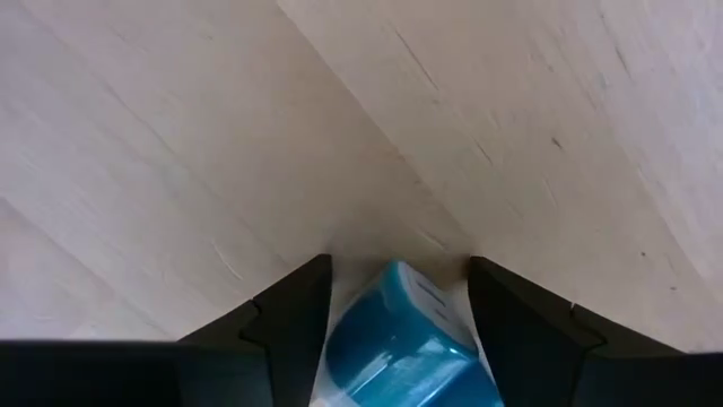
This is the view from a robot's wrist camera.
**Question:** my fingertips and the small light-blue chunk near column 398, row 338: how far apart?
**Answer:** roughly 1.0 inches

